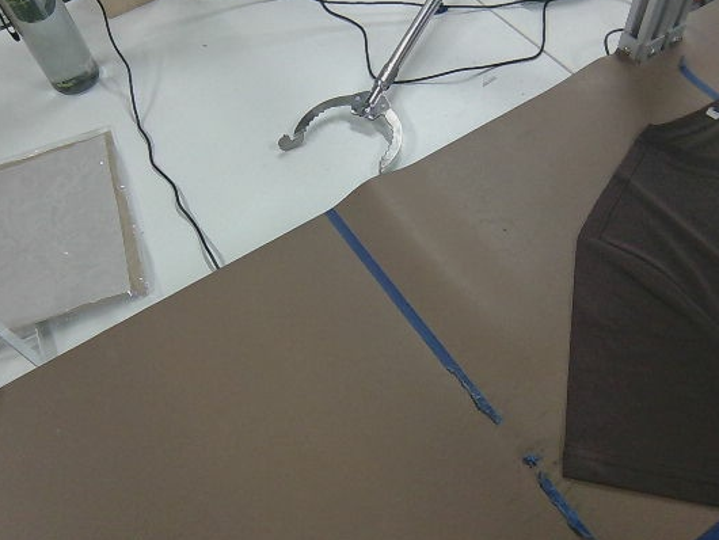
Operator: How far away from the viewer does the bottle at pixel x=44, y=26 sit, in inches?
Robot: about 31.8 in
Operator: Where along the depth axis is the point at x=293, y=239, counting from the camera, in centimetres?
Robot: about 59.3 cm
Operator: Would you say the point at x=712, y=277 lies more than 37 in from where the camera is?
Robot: no
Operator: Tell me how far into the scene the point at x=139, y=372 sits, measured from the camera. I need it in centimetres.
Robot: about 53.4 cm
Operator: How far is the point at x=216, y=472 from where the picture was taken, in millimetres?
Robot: about 481 mm
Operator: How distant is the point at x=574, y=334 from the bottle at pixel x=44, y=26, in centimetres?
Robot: about 73.9 cm
